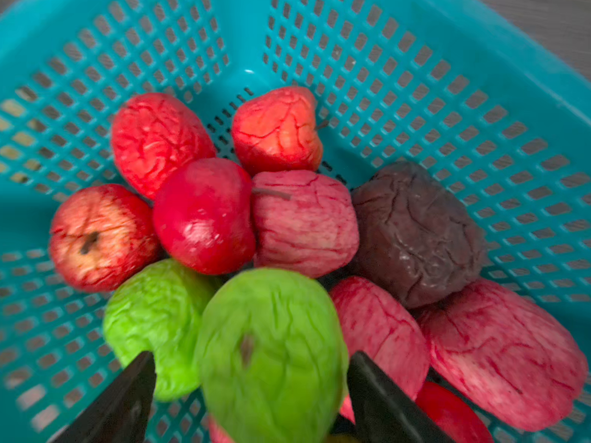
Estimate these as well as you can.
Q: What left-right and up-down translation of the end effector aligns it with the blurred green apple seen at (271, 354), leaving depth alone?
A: right 0.4 cm, up 1.6 cm
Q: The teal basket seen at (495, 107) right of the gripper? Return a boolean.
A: true
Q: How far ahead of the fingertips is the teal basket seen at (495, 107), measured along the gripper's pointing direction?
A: 6.2 cm
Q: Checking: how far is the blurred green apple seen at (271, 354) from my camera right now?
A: 8.0 cm
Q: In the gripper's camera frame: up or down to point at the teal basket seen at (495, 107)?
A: up
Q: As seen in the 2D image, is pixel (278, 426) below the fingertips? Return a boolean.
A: true
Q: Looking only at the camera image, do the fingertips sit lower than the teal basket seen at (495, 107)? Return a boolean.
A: true
